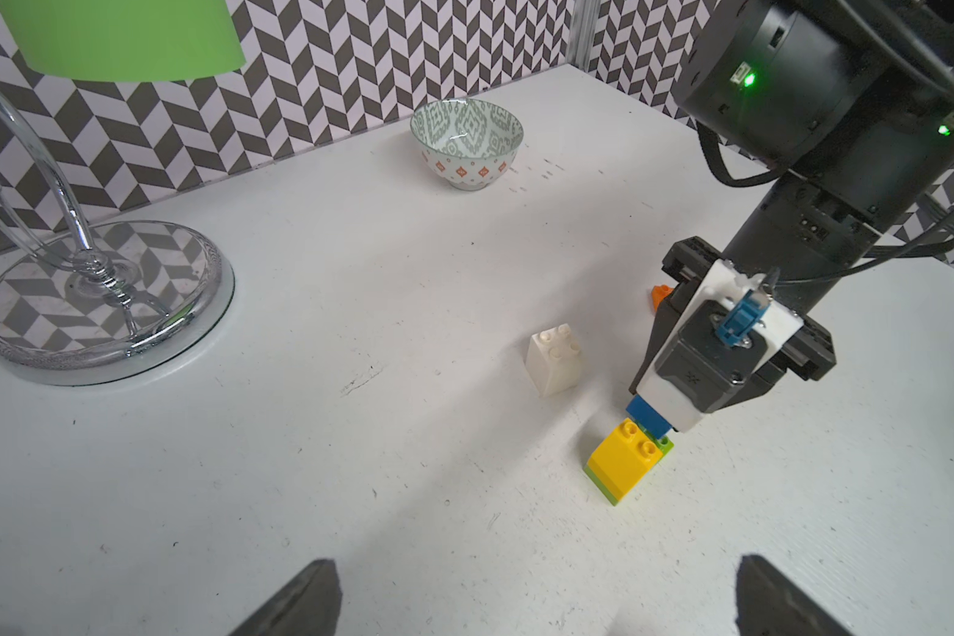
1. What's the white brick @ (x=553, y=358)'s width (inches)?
1.7 in
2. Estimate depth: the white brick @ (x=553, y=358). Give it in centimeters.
28.8 cm
